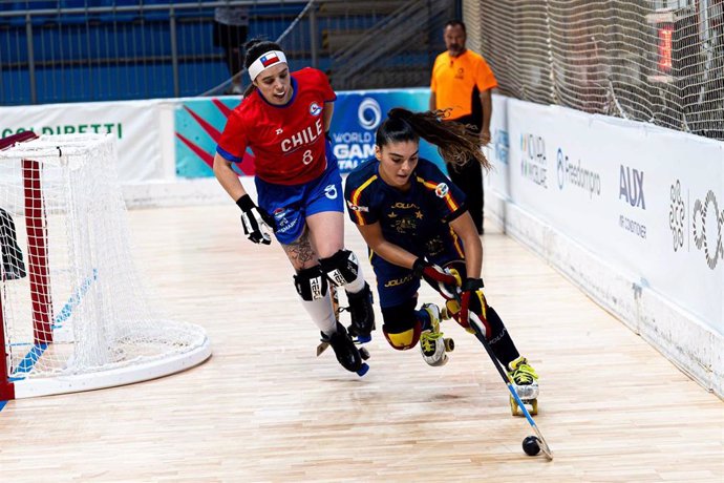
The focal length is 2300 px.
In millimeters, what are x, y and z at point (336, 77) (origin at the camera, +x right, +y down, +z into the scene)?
(-306, -1956, 27391)

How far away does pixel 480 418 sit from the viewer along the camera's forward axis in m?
9.60

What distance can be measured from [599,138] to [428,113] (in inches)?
176

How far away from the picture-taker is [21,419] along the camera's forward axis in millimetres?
10227

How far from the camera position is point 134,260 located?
1275 centimetres

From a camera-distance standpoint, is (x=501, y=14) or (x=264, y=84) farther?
(x=501, y=14)

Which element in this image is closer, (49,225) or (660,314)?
(660,314)

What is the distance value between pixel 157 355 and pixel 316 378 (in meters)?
1.08

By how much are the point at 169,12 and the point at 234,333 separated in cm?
1419

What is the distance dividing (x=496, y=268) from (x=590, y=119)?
7.84ft

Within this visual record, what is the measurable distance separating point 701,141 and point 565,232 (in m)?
5.80

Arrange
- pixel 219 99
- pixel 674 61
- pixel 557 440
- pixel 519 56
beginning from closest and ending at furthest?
pixel 557 440 < pixel 674 61 < pixel 519 56 < pixel 219 99

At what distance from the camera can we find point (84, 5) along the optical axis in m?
28.0

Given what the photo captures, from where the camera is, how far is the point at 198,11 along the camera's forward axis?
27.6m

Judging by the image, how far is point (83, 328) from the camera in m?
11.1

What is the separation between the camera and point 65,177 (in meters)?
11.0

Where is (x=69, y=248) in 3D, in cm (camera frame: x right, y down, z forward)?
(-142, 3, 1117)

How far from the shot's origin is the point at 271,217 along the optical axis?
432 inches

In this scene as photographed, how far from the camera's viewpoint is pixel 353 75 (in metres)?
27.2

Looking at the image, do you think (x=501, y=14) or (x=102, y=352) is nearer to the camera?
(x=102, y=352)

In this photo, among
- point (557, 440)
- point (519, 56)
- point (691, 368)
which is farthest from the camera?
point (519, 56)

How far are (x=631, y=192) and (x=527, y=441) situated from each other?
14.7 ft

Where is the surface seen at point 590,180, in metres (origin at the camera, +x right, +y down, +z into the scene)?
(1.45, -0.39, 14.61)
